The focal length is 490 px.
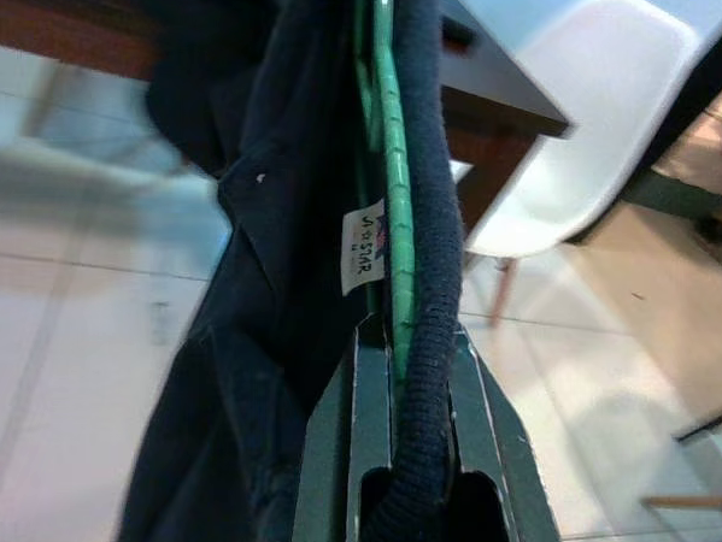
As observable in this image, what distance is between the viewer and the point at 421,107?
9.4cm

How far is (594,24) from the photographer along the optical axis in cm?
97.8

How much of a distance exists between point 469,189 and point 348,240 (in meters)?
0.483

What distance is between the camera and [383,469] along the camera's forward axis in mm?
65

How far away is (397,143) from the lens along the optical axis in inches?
3.50

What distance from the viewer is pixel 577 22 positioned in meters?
0.993

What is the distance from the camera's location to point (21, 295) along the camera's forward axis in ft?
2.820

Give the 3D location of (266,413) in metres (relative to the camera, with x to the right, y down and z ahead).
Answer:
(-0.024, 0.036, 0.125)

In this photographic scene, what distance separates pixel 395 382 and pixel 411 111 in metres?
0.051

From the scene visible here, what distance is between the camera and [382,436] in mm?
68

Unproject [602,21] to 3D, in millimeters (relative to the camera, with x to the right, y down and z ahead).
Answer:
(484, -503, 971)

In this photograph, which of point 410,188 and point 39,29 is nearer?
point 410,188

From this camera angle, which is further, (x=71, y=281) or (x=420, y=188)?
(x=71, y=281)

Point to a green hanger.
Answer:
[398,189]

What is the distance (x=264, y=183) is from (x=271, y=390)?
6.2cm

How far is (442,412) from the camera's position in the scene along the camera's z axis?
0.070 metres

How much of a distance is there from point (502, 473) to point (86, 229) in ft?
3.586

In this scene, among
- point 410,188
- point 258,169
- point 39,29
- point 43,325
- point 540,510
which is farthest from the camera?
point 43,325
